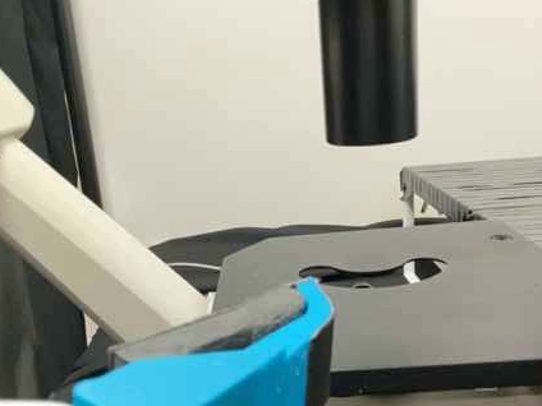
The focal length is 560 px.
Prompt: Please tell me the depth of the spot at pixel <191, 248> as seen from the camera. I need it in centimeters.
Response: Approx. 89.8 cm

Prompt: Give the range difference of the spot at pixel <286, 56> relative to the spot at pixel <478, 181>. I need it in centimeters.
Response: Approx. 45.8 cm

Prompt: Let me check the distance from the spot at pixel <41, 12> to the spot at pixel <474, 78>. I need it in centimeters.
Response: Approx. 86.8 cm

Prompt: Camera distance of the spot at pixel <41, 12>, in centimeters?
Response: Approx. 111.2 cm

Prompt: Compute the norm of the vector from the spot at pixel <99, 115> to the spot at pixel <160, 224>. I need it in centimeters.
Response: Approx. 27.1 cm

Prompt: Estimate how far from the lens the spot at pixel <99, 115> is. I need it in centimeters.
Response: Approx. 120.4 cm

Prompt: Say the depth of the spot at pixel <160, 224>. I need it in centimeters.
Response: Approx. 125.2 cm

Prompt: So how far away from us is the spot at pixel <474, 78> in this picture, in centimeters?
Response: Approx. 114.0 cm

